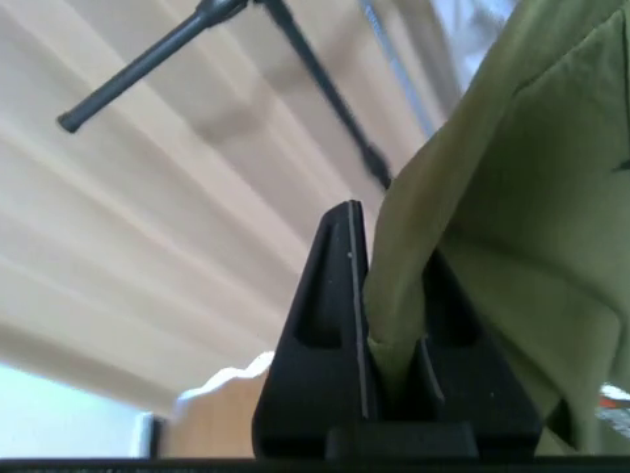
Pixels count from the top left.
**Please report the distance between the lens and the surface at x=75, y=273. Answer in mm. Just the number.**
1134

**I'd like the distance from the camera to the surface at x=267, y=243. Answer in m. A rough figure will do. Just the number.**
1.14

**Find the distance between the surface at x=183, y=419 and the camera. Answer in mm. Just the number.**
1741

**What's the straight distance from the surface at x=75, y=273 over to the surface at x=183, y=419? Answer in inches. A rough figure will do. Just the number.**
35

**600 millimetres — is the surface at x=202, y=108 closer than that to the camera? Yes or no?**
No

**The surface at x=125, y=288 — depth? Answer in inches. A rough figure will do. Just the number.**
47

